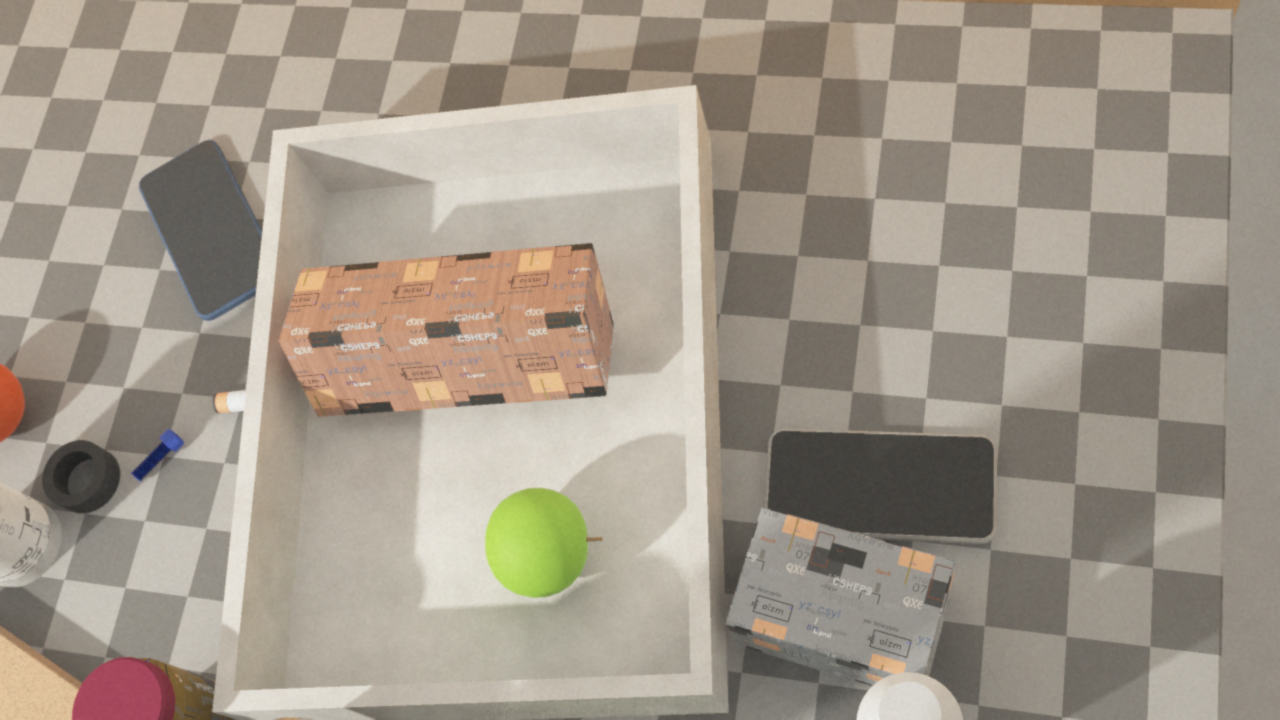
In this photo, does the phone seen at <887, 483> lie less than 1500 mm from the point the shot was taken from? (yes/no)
Yes

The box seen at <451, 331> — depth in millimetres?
878 mm

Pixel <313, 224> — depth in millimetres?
1011 mm

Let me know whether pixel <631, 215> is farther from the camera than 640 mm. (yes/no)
Yes

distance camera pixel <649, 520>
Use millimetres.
903 mm

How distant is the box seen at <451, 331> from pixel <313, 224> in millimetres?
195 mm

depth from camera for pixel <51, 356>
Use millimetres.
1036 mm

